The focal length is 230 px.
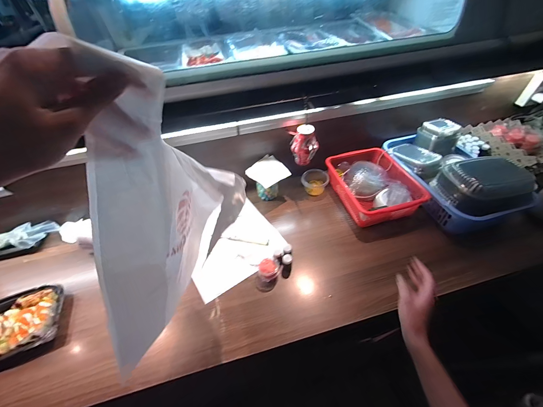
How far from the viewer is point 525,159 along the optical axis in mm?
933

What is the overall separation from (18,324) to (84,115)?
0.783 m

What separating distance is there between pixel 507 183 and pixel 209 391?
58.43 inches

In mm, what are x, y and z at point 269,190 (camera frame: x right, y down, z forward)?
(-8, -50, 900)

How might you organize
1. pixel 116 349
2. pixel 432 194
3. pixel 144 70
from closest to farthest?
pixel 144 70
pixel 116 349
pixel 432 194

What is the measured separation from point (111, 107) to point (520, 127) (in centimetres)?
162.4

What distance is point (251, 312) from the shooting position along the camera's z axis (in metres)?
0.643

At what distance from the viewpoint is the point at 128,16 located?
824mm

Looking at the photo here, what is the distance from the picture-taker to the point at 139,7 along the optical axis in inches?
22.05

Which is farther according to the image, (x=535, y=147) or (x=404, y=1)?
(x=535, y=147)

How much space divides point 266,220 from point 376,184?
429mm

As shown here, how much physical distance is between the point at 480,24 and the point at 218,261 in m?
1.322

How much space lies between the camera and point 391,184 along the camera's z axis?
0.833 metres

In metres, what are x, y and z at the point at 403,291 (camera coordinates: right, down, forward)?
(0.264, 0.176, 0.467)

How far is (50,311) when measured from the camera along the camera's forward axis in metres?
0.641

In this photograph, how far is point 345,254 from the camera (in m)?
0.775

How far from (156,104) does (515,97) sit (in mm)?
1515

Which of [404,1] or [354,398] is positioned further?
[354,398]

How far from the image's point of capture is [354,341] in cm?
108.2

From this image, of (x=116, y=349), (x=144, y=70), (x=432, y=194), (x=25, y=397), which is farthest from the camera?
(x=432, y=194)

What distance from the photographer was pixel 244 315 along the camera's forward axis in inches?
25.08

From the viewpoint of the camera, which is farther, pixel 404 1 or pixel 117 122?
pixel 404 1

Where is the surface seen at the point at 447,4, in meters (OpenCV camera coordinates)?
(0.551, -0.624, 0.731)
